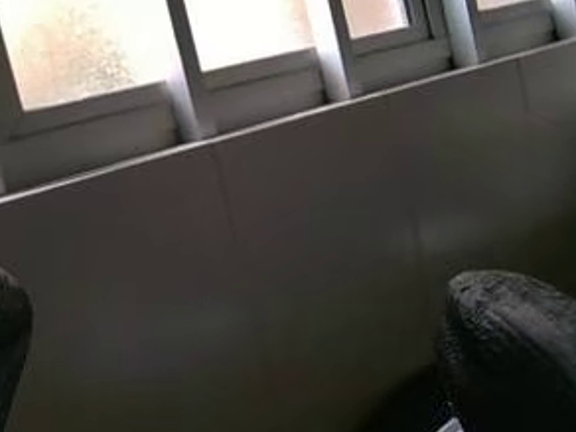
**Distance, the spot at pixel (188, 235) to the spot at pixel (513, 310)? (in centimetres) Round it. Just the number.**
51

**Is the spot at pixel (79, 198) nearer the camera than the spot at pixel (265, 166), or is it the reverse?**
spot at pixel (79, 198)

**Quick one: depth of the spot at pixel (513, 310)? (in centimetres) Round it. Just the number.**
9

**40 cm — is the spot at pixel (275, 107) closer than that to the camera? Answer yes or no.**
no

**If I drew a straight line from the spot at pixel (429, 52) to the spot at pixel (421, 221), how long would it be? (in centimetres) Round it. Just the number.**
23

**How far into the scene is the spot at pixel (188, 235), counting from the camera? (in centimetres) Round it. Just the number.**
59

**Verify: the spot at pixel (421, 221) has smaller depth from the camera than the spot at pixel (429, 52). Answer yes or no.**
yes

